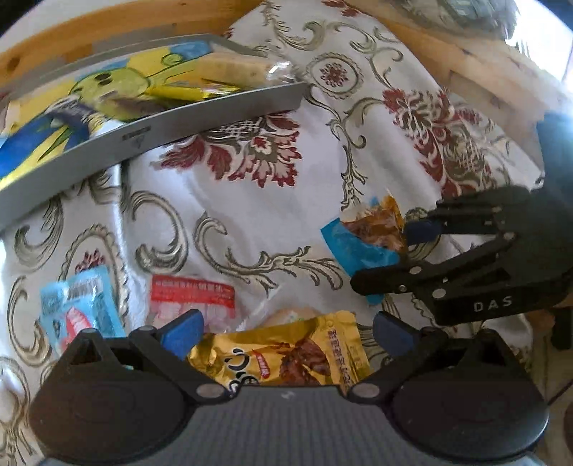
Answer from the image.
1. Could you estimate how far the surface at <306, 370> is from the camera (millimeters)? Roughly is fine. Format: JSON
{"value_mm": 139}
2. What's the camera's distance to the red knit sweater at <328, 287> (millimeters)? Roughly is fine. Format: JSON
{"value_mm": null}
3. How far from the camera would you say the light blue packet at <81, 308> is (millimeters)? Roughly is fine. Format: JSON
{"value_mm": 125}
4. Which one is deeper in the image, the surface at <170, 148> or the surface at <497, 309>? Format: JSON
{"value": "surface at <170, 148>"}
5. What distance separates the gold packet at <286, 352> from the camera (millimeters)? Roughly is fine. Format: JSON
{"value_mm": 142}
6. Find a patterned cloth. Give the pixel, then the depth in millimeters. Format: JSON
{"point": [250, 200], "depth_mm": 216}
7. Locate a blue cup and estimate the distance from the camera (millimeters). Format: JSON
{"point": null, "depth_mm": null}
